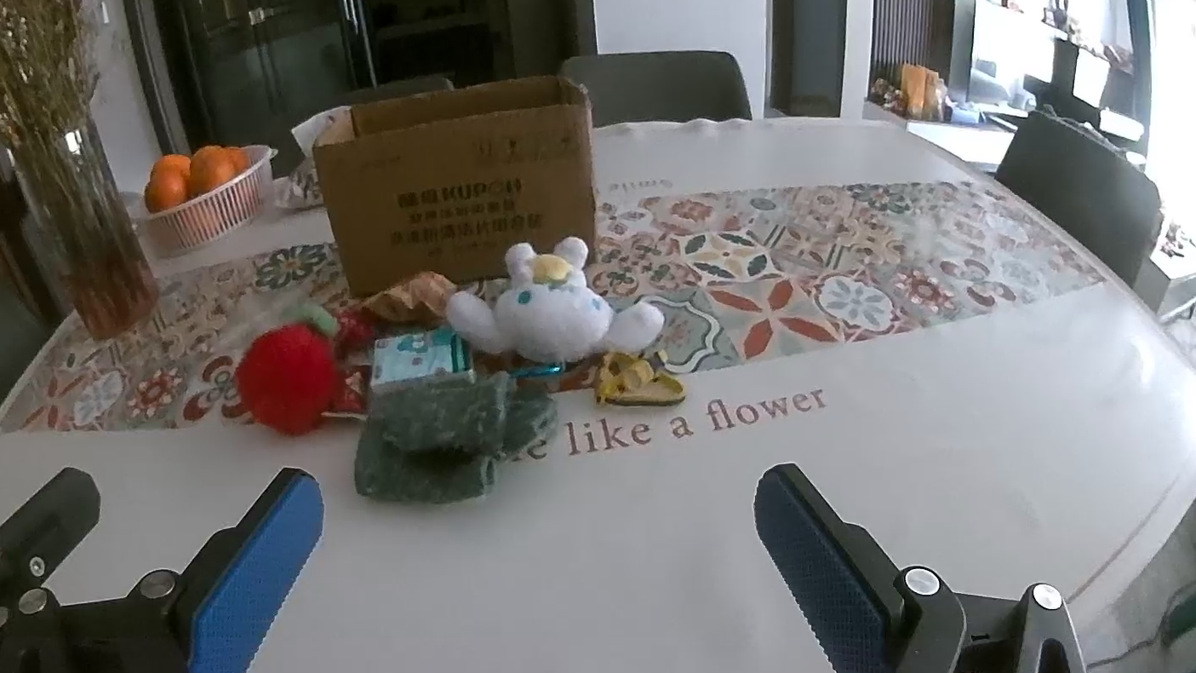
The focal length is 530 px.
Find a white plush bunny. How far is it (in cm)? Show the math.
Position in the image: (550, 318)
Opposite edges: (548, 255), (560, 362)
Size in the image = sqrt((560 - 548)**2 + (362 - 255)**2) = 108 px
Physical size ~ 7.7 cm
Depth = focal length * physical size / size in the image = 530 * 7.7 / 108 = 37.8 cm
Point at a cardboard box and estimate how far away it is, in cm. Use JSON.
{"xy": [445, 179], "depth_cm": 41.2}
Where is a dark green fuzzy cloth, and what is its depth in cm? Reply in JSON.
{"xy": [436, 440], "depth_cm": 28.4}
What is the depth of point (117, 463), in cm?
32.5
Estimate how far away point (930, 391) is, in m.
0.31
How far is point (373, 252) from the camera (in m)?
0.45
